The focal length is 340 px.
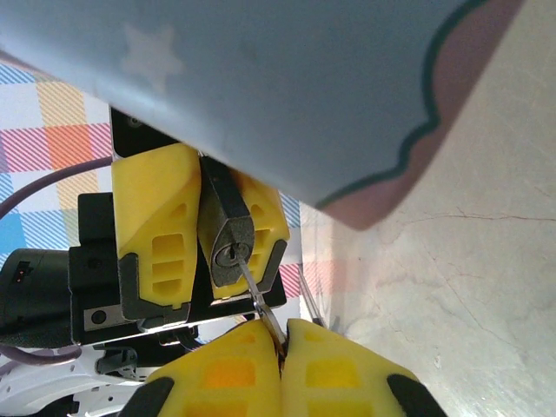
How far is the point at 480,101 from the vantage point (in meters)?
0.14

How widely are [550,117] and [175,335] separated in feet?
0.66

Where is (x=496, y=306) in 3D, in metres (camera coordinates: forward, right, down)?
(0.143, 0.094, 0.041)

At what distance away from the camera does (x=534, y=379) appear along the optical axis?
127mm

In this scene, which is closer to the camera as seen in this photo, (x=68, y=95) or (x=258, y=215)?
(x=258, y=215)

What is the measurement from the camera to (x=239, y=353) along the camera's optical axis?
0.237ft

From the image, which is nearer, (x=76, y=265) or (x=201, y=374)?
(x=201, y=374)

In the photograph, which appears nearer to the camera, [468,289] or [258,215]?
[258,215]

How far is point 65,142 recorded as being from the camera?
2.312 feet

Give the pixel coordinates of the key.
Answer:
(258, 300)

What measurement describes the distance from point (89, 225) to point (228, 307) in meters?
0.07

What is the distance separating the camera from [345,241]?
37.3cm

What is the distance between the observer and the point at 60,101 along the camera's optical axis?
0.69 m

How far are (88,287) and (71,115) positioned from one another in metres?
0.68

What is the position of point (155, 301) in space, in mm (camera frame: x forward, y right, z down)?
(128, -44, 34)

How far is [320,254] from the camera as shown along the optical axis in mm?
522

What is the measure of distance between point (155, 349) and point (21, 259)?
0.374 ft

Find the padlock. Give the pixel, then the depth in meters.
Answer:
(228, 243), 0.104 meters

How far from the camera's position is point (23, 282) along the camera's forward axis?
19.8 cm
